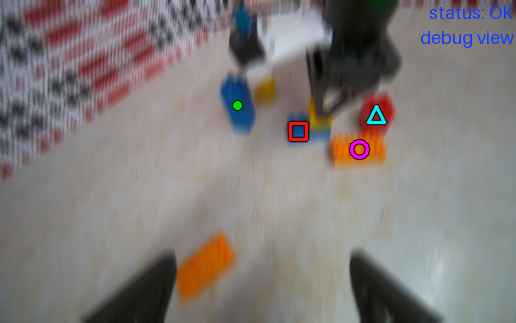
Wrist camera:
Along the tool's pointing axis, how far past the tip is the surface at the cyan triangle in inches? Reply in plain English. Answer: Still 7.1 inches.
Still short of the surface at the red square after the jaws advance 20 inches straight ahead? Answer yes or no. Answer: No
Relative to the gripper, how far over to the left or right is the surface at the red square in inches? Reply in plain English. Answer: About 2.2 inches to the right.
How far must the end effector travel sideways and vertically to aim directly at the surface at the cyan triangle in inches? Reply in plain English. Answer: It needs 6.1 inches to the right and 1.1 inches up.
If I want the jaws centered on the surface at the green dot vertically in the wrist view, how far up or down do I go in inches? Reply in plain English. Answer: 1.3 inches up.
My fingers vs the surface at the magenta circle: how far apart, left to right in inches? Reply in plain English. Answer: Around 5.1 inches to the right.
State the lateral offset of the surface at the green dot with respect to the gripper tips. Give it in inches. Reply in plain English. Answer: That's 1.4 inches to the left.
